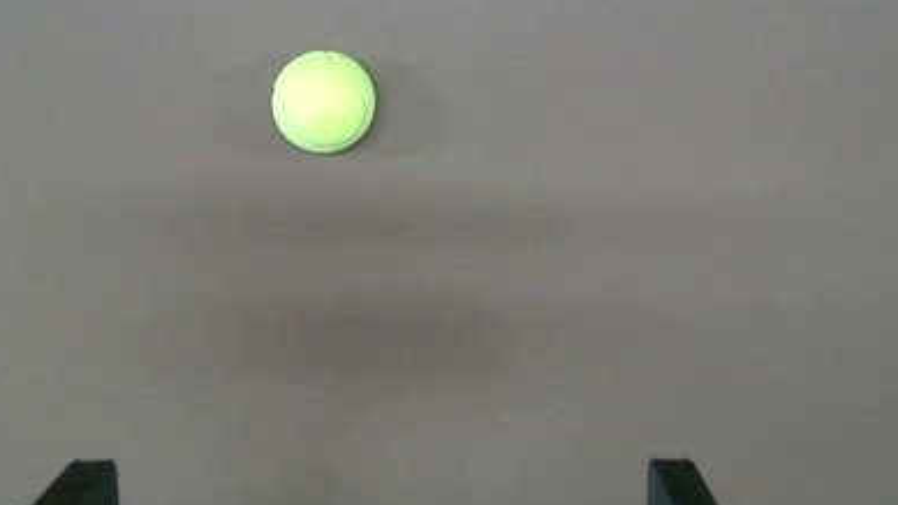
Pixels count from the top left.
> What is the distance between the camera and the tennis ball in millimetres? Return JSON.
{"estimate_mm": 564}
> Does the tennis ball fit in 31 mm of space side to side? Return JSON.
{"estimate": false}
